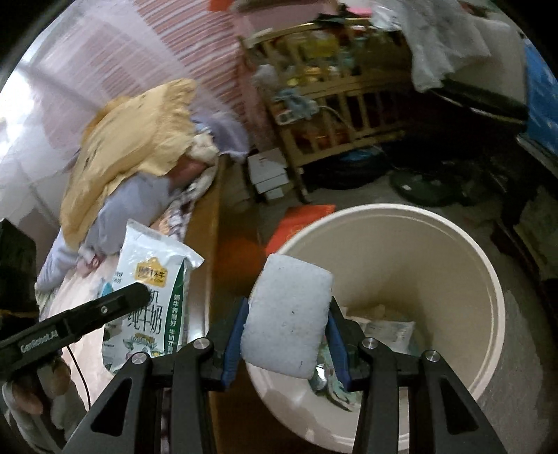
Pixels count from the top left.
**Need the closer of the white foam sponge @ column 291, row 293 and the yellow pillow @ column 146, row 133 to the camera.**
The white foam sponge.

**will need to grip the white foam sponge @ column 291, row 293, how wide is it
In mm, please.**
Approximately 39 mm.

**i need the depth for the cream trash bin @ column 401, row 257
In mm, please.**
Approximately 278 mm.

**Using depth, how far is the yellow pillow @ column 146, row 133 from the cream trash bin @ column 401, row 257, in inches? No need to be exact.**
Approximately 22 in.

